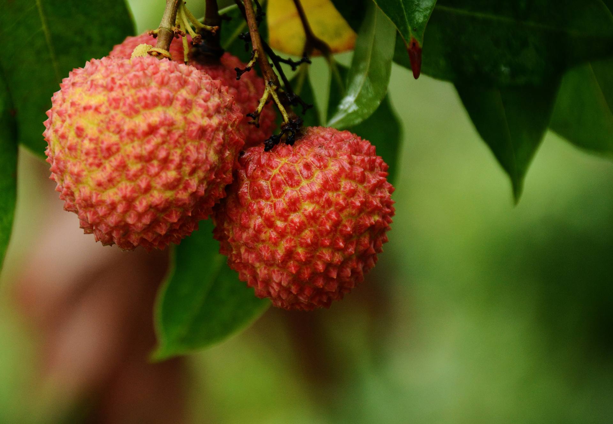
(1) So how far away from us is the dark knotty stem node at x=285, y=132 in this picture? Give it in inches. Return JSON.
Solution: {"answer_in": 5.9}
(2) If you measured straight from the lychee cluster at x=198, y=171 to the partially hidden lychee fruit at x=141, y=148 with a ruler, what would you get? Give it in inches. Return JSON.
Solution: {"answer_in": 0.4}
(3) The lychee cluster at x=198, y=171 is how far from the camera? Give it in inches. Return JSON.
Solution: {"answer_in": 5.3}
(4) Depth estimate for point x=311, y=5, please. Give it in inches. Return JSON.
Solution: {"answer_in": 7.1}
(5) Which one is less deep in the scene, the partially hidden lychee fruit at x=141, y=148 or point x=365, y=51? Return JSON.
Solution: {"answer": "partially hidden lychee fruit at x=141, y=148"}
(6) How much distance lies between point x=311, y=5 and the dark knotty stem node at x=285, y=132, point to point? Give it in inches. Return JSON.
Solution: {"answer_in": 1.6}
